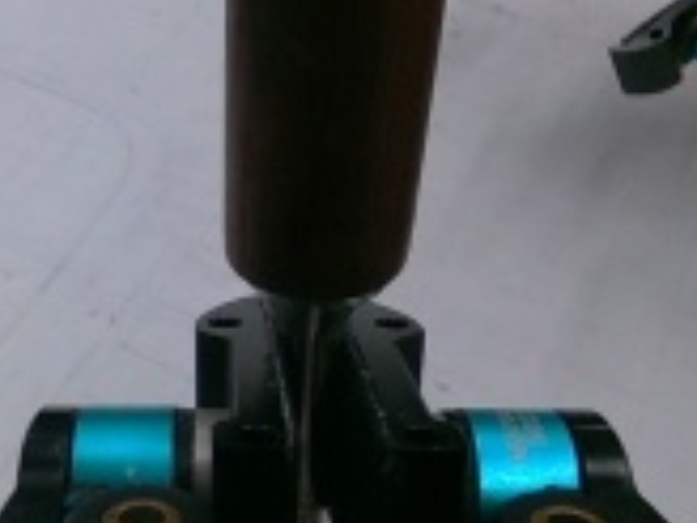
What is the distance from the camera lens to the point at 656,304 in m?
0.310

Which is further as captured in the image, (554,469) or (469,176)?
(469,176)

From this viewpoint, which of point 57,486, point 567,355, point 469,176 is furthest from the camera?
point 469,176

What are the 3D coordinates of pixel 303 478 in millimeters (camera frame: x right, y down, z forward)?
(-5, 21, 89)

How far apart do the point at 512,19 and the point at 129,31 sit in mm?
156

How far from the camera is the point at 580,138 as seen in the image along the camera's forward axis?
35.7 centimetres

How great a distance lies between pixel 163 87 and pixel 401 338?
0.270m

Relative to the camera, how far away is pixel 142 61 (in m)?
0.348

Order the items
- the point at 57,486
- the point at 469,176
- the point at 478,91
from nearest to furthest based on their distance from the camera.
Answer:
the point at 57,486
the point at 469,176
the point at 478,91

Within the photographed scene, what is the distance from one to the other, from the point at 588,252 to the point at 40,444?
267 millimetres

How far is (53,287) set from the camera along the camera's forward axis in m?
0.275

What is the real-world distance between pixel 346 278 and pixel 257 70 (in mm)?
21

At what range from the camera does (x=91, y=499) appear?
6.7 cm

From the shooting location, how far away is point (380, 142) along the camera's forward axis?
3.22 inches

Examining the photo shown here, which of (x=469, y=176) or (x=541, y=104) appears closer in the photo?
(x=469, y=176)

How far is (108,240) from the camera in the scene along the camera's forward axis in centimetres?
29.1

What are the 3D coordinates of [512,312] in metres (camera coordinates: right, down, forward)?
(0.050, 0.016, 0.299)

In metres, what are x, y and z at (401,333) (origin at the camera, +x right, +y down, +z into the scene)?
(0.005, 0.007, 0.092)

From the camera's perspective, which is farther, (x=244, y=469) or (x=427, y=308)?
(x=427, y=308)

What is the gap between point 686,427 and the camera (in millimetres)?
281

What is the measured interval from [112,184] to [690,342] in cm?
19.1

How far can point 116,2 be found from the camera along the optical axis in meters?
0.370
